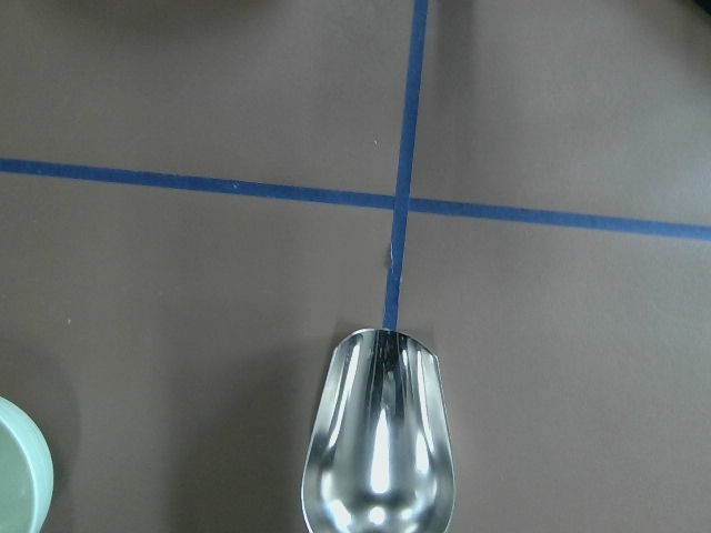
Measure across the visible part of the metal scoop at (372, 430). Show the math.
Actual size: about 9.1 cm
Edges: (313, 430), (448, 430)
Size in the image = 448 - 313 = 135 px
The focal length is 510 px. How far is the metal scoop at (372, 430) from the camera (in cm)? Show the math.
Distance from the camera = focal length * actual size / size in the image = 510 * 9.1 / 135 = 34.4 cm
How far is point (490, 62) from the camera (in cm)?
37.0
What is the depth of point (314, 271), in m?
0.37
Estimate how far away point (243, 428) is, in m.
0.36
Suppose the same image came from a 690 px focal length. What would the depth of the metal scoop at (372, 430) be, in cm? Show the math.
Distance from the camera = focal length * actual size / size in the image = 690 * 9.1 / 135 = 46.5 cm
